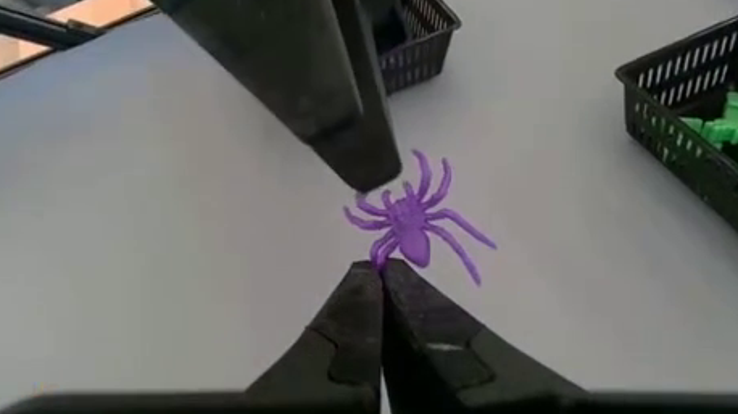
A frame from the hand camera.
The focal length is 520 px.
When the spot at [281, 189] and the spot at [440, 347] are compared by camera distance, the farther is the spot at [281, 189].
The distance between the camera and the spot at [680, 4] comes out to 45.1cm.
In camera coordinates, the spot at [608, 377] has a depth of 28.9cm.
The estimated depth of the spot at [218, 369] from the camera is 31.6cm.
